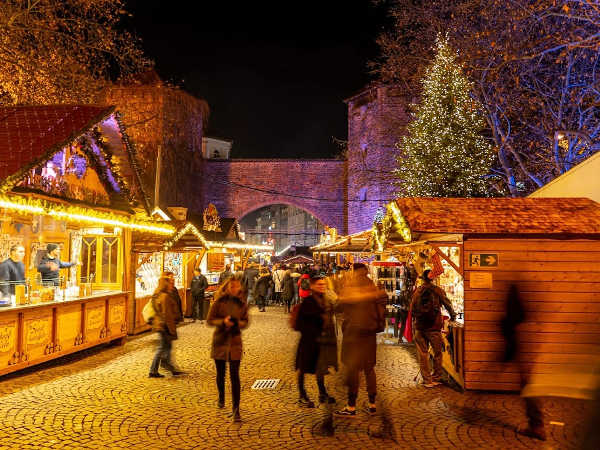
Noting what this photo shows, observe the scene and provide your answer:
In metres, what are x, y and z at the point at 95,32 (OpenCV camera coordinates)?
(-4.80, -4.52, 11.61)

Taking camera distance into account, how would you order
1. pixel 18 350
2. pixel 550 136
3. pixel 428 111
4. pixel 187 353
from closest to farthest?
pixel 18 350 → pixel 187 353 → pixel 550 136 → pixel 428 111

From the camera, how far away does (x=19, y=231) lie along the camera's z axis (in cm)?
1057

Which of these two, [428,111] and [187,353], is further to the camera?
[428,111]

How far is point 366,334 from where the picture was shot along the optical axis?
533cm

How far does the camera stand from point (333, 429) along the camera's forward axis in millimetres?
5108

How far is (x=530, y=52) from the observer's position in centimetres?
1411

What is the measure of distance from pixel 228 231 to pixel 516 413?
22.8 meters

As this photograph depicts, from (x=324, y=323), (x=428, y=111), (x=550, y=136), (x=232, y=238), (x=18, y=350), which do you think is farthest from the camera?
(x=232, y=238)

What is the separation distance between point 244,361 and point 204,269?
426 inches

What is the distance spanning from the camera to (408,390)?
6859 millimetres

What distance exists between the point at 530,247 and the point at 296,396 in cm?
365

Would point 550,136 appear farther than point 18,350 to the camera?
Yes

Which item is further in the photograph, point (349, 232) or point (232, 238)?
point (349, 232)

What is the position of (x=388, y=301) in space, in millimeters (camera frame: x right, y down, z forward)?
(2113, 1846, 11984)

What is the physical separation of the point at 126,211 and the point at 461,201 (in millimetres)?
6466

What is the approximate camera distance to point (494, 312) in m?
6.67

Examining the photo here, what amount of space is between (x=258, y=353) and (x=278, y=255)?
36170 mm

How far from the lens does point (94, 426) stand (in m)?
5.16

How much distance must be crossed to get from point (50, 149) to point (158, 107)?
27.1 meters

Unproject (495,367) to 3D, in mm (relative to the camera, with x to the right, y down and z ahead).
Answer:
(2581, 1882, 6616)

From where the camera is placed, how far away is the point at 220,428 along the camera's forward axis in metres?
5.14

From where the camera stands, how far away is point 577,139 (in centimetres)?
1663
